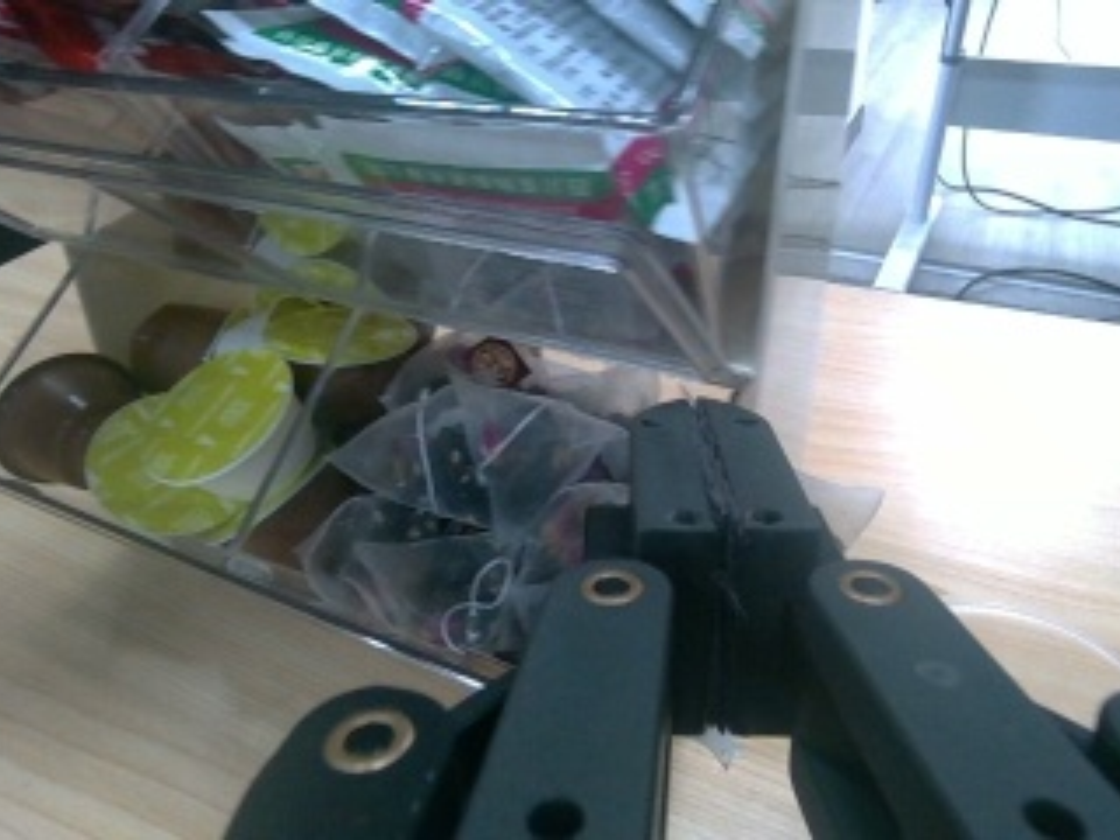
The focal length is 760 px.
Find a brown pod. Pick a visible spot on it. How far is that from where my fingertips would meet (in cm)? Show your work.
Where the fingertips would meet: pixel (688, 477), depth ~ 11.2 cm
Brown pod: pixel (61, 397), depth ~ 26.9 cm
Ahead = object depth - fingertip depth = 26.9 - 11.2 = 15.7 cm
Right of the fingertips ~ -21.1 cm
Down from the fingertips ~ -1.7 cm
Total distance = sqrt(ahead**2 + right**2 + down**2) = sqrt(15.7**2 + (-21.1)**2 + (-1.7)**2) = 26.4 cm
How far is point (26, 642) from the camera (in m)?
0.291
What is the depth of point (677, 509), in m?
0.088
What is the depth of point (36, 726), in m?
0.264
